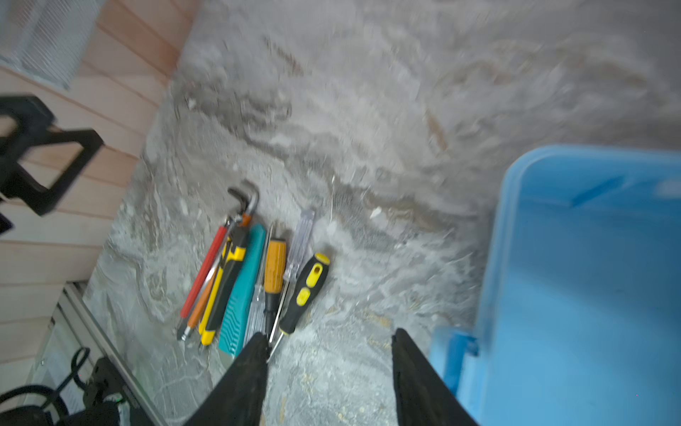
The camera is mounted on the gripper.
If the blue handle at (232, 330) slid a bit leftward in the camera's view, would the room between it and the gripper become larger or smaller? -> larger
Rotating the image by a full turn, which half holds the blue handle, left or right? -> left
